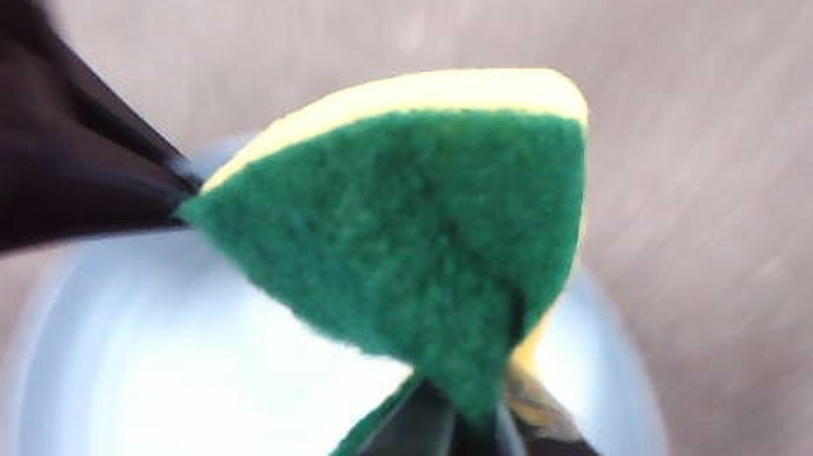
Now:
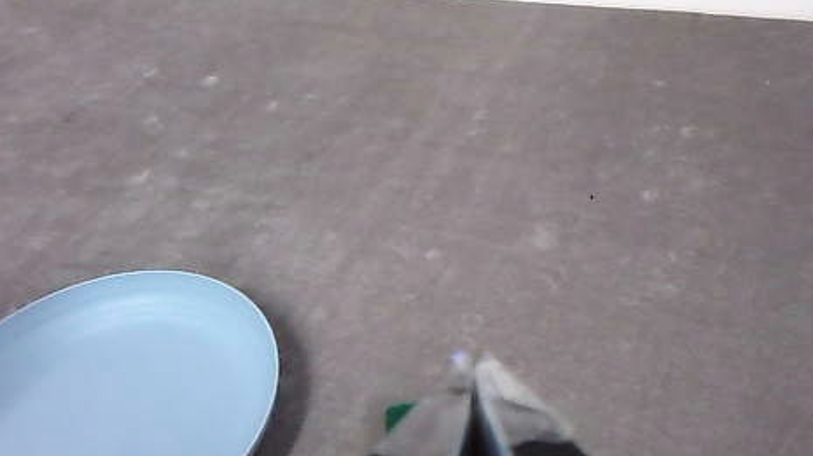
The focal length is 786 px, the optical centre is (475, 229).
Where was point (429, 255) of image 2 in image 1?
[767, 266]
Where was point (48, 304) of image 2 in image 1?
hidden
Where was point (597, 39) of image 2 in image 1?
out of view
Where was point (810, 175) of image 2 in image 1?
out of view
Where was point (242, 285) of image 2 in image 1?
hidden
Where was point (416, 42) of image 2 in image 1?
out of view
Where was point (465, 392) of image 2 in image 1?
on the gripper
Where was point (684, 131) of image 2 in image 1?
out of view
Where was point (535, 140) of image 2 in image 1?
out of view
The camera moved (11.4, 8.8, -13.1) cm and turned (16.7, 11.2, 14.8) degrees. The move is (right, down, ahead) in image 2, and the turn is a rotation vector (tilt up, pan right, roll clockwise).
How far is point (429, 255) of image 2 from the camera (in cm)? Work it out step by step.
Match in image 1: (767, 266)
Lens distortion: small
Corrected for the turn = (767, 266) rotated by (-16.7, -11.2, -14.8) degrees = (641, 437)
Disparity in x = 641 − 429 = 212 px
Pixels from centre = 641 − 475 = 166 px
Depth = (focal length × move right − pixels from centre × move ahead) / disparity = (786 × 11.4 − 166 × (-13.1)) / 212 = (8960.4 − (-2174.6)) / 212 = 11135 / 212 = 52.5 cm
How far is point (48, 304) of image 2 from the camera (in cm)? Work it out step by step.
Match in image 1: hidden, so can't triangulate
Depth by eye ≈ 48.7 cm
